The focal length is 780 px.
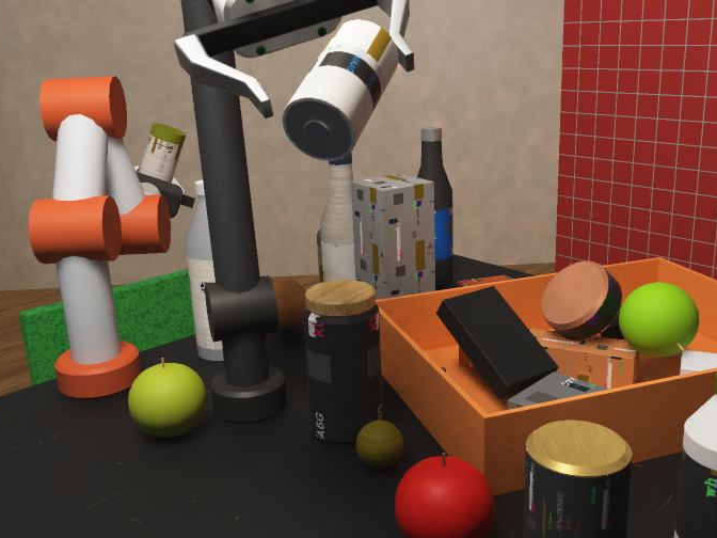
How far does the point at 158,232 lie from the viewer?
919mm

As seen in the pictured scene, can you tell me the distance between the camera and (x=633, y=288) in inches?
39.89

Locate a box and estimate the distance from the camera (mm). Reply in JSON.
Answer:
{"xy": [496, 341], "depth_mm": 812}

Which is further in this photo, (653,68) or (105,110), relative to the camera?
(653,68)

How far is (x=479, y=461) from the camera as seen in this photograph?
2.154ft

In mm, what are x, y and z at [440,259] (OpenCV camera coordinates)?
(121, -13, 1168)

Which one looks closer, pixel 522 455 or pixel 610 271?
pixel 522 455

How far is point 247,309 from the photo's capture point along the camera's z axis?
77.0cm

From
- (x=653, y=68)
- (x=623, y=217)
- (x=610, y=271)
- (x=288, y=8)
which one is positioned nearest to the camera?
(x=288, y=8)

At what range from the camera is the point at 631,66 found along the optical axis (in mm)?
1344

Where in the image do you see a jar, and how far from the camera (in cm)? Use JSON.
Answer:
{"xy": [343, 359], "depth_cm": 71.7}

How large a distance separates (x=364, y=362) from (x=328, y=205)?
32.2 cm

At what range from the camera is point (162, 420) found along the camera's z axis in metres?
0.744

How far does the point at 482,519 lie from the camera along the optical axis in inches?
22.22

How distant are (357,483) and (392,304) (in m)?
0.271

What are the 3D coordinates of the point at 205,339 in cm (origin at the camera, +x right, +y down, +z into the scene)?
(-18.4, 8.6, 94.6)

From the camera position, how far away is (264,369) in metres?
0.806

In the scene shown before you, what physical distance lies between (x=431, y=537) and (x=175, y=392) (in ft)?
0.994

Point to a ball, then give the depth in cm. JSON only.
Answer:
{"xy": [380, 444], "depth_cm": 68.6}

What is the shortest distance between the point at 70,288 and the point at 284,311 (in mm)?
268
